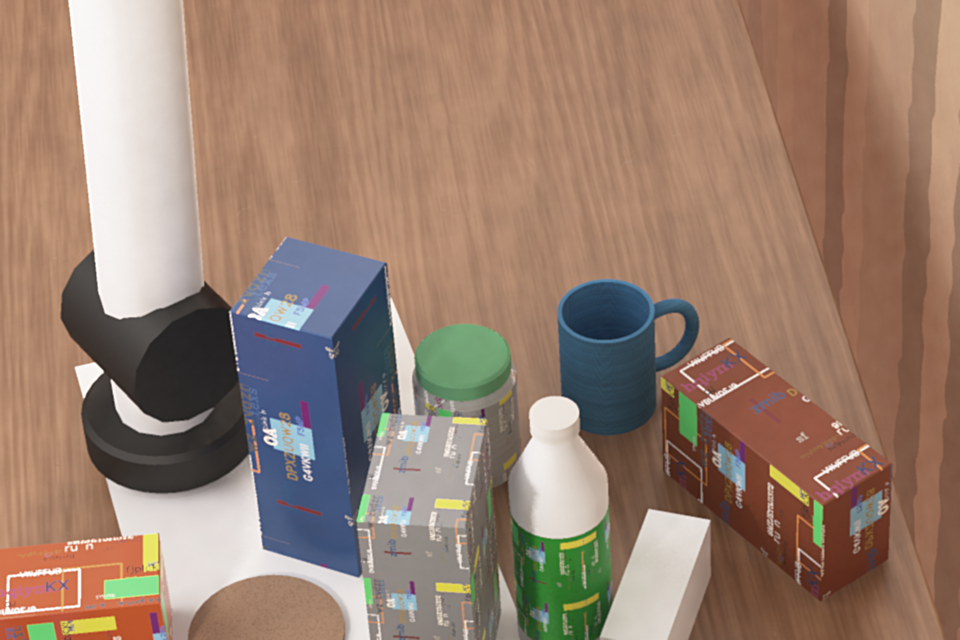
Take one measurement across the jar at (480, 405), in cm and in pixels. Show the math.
Actual span ≈ 6.8 cm
Edges: (415, 409), (517, 403)
Apparent span = √((517 - 415)² + (409 - 403)²) = 102 px
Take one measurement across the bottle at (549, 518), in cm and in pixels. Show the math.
Actual span ≈ 6.0 cm
Edges: (511, 520), (608, 516)
Apparent span = √((608 - 511)² + (520 - 516)²) = 97 px
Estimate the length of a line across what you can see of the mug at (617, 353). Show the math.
Actual span ≈ 10.4 cm
Edges: (592, 432), (638, 287)
Apparent span = √((638 - 592)² + (432 - 287)²) = 152 px
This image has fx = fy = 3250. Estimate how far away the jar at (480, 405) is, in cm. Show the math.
Distance = focal length × actual span / apparent span = 3250 × 6.8 / 102 = 216.7 cm
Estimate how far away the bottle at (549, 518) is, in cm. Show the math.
Distance = focal length × actual span / apparent span = 3250 × 6.0 / 97 = 201.0 cm
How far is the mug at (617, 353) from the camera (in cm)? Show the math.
Distance = focal length × actual span / apparent span = 3250 × 10.4 / 152 = 222.4 cm
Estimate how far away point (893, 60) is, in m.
2.56
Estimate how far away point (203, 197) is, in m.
2.44
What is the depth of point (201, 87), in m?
2.54
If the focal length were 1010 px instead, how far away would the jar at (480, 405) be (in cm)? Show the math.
Distance = focal length × actual span / apparent span = 1010 × 6.8 / 102 = 67.3 cm
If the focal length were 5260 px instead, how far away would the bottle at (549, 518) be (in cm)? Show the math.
Distance = focal length × actual span / apparent span = 5260 × 6.0 / 97 = 325.4 cm
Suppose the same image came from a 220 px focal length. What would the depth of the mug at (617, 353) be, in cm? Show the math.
Distance = focal length × actual span / apparent span = 220 × 10.4 / 152 = 15.1 cm
